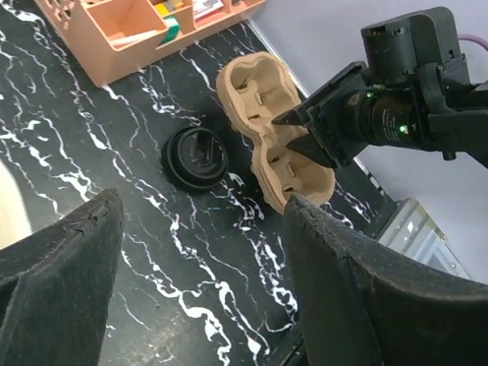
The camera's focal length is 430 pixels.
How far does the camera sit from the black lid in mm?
545
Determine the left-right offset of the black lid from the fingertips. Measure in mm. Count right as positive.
-16
